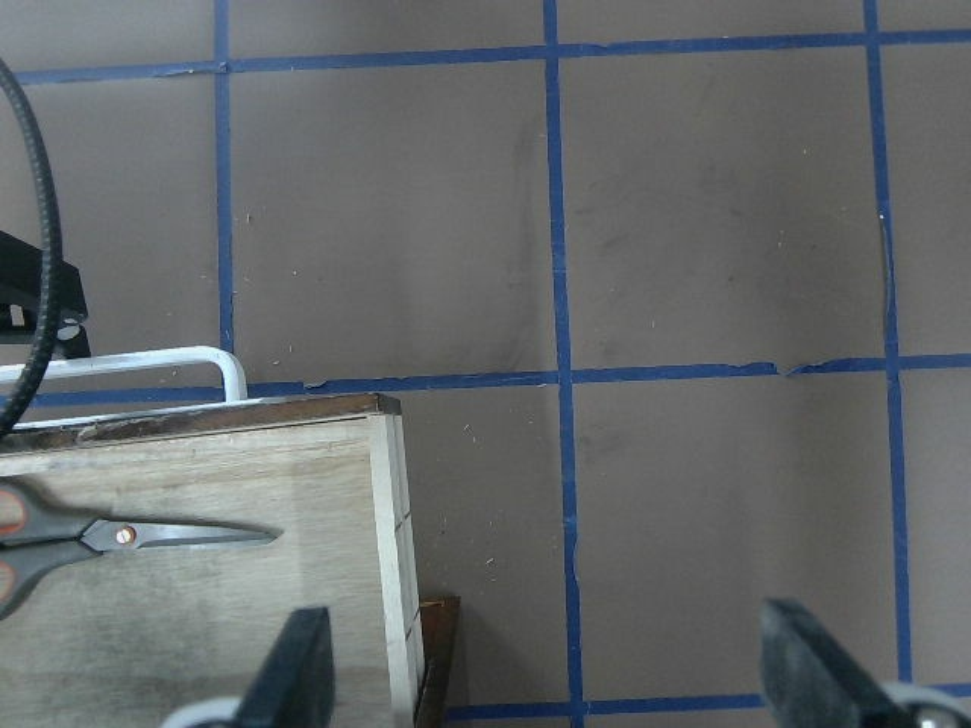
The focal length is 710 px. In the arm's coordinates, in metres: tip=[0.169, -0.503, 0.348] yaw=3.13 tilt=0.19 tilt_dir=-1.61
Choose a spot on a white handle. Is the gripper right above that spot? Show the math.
White handle: at (231, 370)
Spot straight below the gripper: (508, 487)
Error right in the image ~ -0.165 m
Error up in the image ~ 0.081 m
Image right, in the arm's axes = (cos(yaw), sin(yaw)) = (cos(3.13), sin(3.13)) = (-1.000, 0.012)
Image up, in the arm's axes = (-sin(yaw), cos(yaw)) = (-0.012, -1.000)
Move = error right * image right + error up * image up = -0.165 * (-1.000, 0.012) + 0.081 * (-0.012, -1.000) = (0.164, -0.083) m
Goal = tip + move = (0.169, -0.503) + (0.164, -0.083) = (0.333, -0.586) m
Distance to move = sqrt(0.164**2 + (-0.083)**2) = 0.184 m
Lined up (within 0.02 m)? 0.184 >= 0.02, so no
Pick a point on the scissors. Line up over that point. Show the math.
Scissors: at (46, 537)
Spot straight below the gripper: (508, 487)
Error right in the image ~ -0.214 m
Error up in the image ~ -0.001 m
Image right, in the arm's axes = (cos(yaw), sin(yaw)) = (cos(3.13), sin(3.13)) = (-1.000, 0.012)
Image up, in the arm's axes = (-sin(yaw), cos(yaw)) = (-0.012, -1.000)
Move = error right * image right + error up * image up = -0.214 * (-1.000, 0.012) + (-0.001) * (-0.012, -1.000) = (0.214, -0.002) m
Goal = tip + move = (0.169, -0.503) + (0.214, -0.002) = (0.383, -0.505) m
Distance to move = sqrt(0.214**2 + (-0.002)**2) = 0.214 m
Lined up before moving (within 0.02 m)? 0.214 >= 0.02, so no
